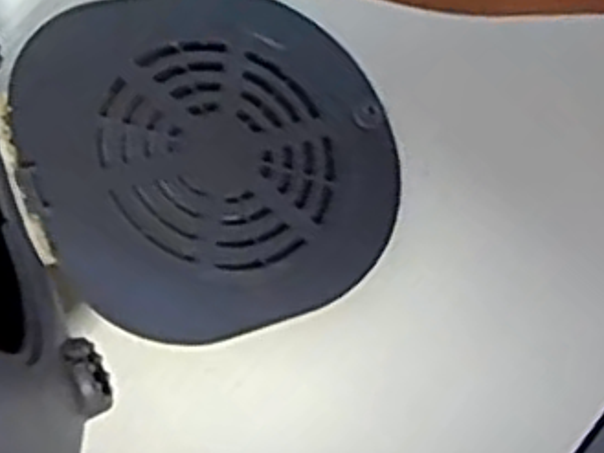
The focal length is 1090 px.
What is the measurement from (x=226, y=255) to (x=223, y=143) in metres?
0.03

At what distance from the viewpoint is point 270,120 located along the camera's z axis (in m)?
0.32

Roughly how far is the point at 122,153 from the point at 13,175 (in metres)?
0.03

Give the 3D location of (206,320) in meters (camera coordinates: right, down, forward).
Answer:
(-0.026, 0.025, 0.293)

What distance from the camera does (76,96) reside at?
30.0cm

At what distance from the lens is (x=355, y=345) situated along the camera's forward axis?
0.32 meters

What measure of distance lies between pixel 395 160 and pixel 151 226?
3.15 inches

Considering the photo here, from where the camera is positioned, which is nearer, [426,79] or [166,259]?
[166,259]

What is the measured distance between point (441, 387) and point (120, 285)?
0.10 m

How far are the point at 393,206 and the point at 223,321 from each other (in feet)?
0.22

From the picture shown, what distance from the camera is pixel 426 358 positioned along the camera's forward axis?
1.063 feet

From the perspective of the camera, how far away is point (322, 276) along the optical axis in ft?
1.01

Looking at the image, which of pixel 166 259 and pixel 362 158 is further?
pixel 362 158

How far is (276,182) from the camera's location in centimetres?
31.3

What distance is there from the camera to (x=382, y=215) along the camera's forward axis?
0.32m

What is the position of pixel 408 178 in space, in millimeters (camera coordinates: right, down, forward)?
(32, -15, 335)

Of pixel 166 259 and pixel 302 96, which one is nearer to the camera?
pixel 166 259

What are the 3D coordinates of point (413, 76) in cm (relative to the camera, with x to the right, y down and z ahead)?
(3.4, -4.6, 33.6)

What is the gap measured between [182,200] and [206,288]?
0.085 ft

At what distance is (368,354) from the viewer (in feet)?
1.05

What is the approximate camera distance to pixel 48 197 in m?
0.28
